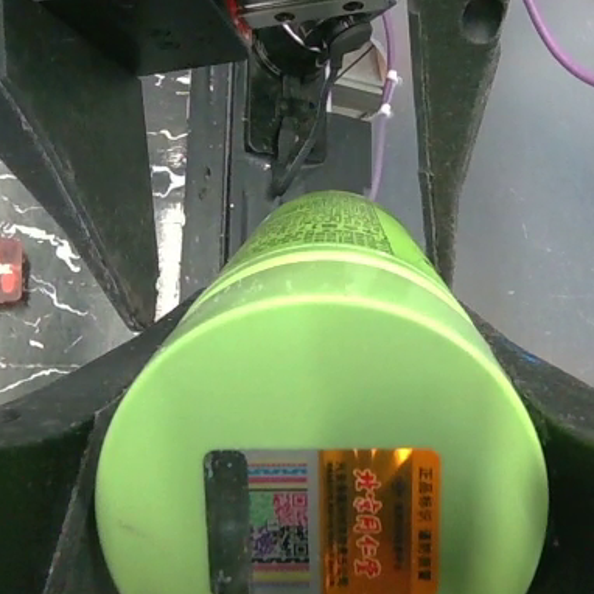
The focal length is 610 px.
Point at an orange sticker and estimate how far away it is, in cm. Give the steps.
Pixel: (381, 498)
Endpoints: (321, 524), (439, 524)
Size in the image = 439 - 321 = 118 px
True size ≈ 1.3 cm
Distance = focal length × true size / size in the image = 610 × 1.3 / 118 = 6.7 cm
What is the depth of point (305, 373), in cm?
6.2
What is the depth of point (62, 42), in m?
0.150
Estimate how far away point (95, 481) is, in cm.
7.0
